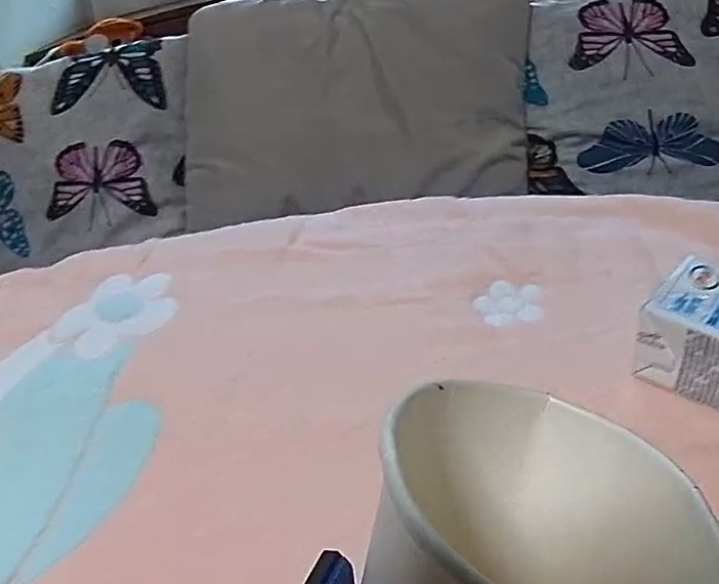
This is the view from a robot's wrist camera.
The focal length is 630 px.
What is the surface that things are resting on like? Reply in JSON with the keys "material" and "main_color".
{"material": "fabric", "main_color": "pink"}
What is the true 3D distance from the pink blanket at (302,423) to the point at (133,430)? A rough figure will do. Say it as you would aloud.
nine centimetres
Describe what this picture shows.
An open, pale paper cup is close to the camera, with a small blue-and-white carton to its right on a peach-pink cloth with a flower design, and a plain cushion and butterfly-patterned cushions behind.
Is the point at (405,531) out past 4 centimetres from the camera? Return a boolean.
true
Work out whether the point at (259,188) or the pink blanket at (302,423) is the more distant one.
the point at (259,188)
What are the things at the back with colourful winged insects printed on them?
They are cushions with a butterfly pattern.
